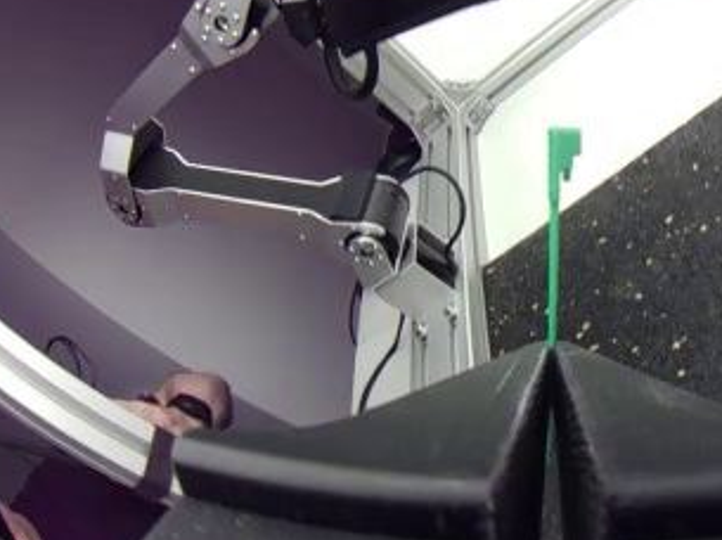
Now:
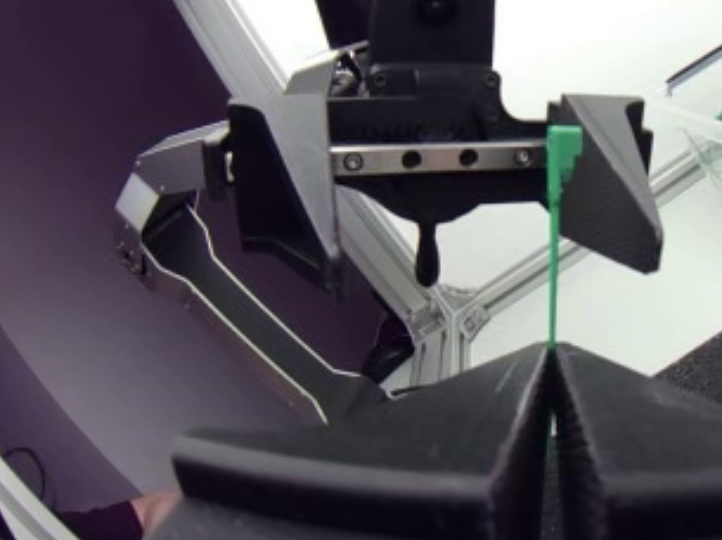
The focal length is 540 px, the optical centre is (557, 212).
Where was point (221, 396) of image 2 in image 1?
[242, 248]
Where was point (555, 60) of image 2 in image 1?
out of view
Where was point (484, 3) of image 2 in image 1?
moved
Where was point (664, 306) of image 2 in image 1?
[668, 74]
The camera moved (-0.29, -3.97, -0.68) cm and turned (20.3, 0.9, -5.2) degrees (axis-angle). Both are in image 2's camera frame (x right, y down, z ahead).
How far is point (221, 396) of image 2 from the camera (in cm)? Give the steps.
Same point in image 1: (242, 248)
Lens distortion: too large to triangulate
Depth ≈ 130.1 cm
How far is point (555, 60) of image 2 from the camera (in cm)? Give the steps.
Same point in image 1: out of view, so can't triangulate
Depth ≈ 77.5 cm
